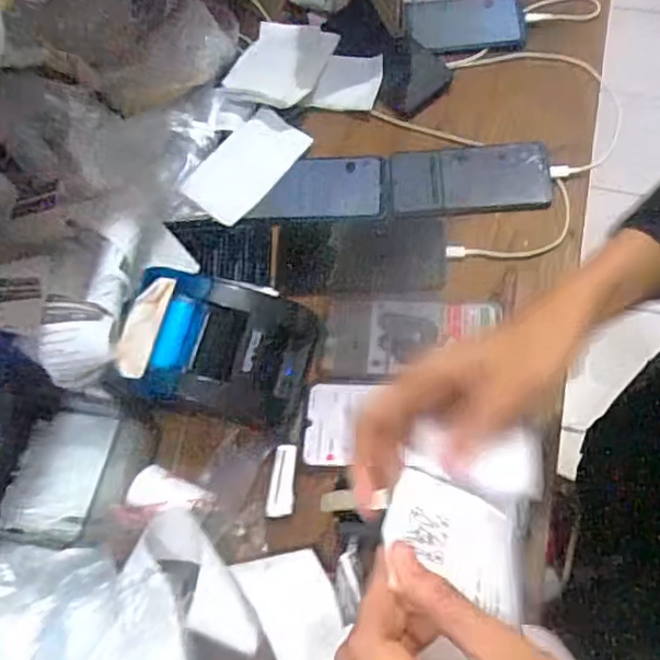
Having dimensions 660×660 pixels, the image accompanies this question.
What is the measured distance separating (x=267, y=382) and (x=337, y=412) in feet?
0.22

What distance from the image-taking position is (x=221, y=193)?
69.4 cm

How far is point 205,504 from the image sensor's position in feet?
1.89

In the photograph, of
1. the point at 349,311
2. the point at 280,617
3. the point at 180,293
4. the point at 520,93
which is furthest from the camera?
the point at 520,93

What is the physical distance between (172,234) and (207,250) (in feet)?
0.12

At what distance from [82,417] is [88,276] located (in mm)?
130

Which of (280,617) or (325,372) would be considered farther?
(325,372)

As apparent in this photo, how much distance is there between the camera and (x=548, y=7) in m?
0.74

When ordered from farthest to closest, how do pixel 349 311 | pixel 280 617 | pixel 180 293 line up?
pixel 349 311 > pixel 180 293 > pixel 280 617

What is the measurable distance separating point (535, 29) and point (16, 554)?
2.378 ft

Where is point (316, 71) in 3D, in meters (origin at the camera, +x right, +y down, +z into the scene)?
(-0.011, -0.297, 0.744)

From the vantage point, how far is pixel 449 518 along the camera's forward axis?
0.29m

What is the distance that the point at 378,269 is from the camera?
652mm

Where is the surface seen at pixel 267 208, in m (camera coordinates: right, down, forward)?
(-0.059, -0.127, 0.685)

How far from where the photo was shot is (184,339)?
0.58m

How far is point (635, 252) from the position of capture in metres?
0.34

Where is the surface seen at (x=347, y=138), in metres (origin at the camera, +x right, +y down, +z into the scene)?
(0.023, -0.209, 0.703)

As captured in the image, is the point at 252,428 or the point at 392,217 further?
the point at 392,217

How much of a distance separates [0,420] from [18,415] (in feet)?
0.04

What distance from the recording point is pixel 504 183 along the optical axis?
656 millimetres

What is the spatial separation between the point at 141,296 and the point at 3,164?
18.8cm

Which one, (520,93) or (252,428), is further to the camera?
(520,93)

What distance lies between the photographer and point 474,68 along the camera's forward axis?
2.344 feet
